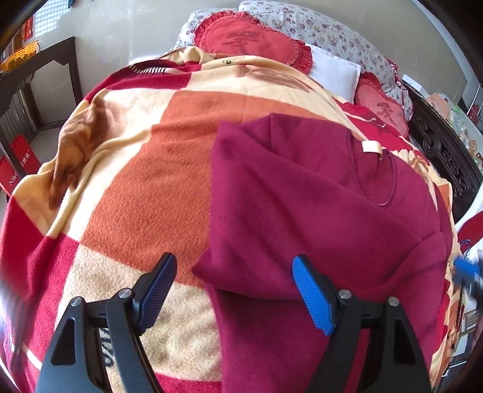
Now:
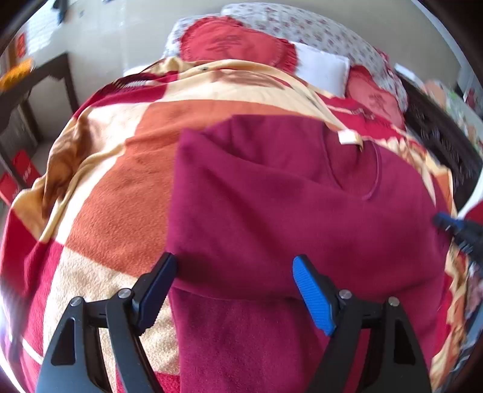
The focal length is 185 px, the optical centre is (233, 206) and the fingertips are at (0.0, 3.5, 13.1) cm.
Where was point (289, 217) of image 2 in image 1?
[326, 219]
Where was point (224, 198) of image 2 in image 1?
[266, 197]
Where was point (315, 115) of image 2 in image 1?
[339, 121]
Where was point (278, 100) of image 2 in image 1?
[306, 102]
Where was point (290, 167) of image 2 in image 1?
[323, 171]
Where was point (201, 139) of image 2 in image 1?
[241, 133]
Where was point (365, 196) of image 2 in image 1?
[383, 204]
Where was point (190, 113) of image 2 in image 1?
[222, 105]
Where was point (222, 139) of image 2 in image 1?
[260, 136]
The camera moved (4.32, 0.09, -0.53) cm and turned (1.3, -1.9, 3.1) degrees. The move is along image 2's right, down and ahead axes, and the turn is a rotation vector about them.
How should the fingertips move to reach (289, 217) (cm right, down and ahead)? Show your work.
In image 1: (326, 219)
Lens distortion: too large to triangulate
Depth by eye ≈ 16.4 cm
Right of the camera ≈ 5.2 cm
Down from the camera ≈ 1.0 cm
Offset = (right, down, depth) − fingertips = (5.2, 1.0, 16.4) − (0.0, 3.5, 13.1) = (5.2, -2.5, 3.3) cm
Between the fingers? no
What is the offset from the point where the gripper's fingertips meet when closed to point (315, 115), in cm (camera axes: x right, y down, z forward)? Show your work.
In image 1: (339, 121)
Lens distortion: too large to triangulate
Depth by eye ≈ 24.0 cm
Right of the camera ≈ 12.7 cm
Down from the camera ≈ -13.9 cm
Offset = (right, down, depth) − fingertips = (12.7, -13.9, 24.0) − (0.0, 3.5, 13.1) = (12.7, -17.4, 10.9) cm
Between the fingers? no
